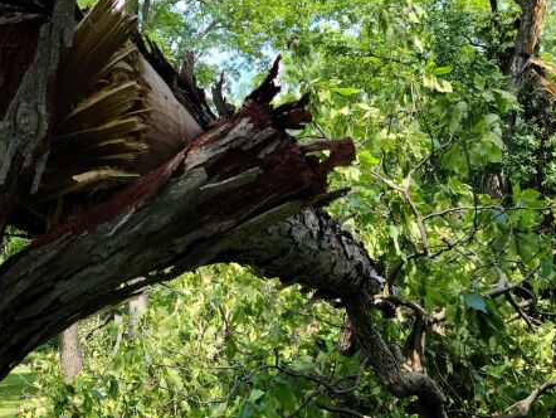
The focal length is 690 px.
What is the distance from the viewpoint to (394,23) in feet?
12.1

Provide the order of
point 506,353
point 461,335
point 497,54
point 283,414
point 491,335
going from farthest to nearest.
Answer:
point 497,54
point 506,353
point 461,335
point 283,414
point 491,335

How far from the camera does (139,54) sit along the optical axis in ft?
5.85

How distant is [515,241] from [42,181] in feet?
7.29

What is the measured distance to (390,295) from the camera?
3387 mm

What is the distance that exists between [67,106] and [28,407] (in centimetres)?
417

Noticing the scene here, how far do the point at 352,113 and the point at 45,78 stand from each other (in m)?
3.16

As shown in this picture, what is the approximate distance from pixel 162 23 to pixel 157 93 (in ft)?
60.0

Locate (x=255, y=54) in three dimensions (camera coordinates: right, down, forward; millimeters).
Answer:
(-710, -4895, 21714)

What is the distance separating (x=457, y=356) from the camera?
18.5 ft

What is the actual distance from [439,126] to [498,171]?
1128 cm

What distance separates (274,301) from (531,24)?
1389 centimetres

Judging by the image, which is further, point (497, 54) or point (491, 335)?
point (497, 54)

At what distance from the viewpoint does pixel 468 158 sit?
3.29 metres

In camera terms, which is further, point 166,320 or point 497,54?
point 497,54

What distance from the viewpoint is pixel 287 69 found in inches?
165

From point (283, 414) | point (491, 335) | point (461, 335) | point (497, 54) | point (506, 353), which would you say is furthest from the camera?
point (497, 54)

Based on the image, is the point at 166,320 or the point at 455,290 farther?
the point at 166,320

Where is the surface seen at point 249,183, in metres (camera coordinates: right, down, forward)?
(-0.07, -0.06, 1.63)

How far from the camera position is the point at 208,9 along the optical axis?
21.0m

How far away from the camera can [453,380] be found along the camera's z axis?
5.99m

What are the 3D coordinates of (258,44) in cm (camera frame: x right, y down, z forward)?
(-60, -494, 2057)

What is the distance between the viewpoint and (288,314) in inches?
172
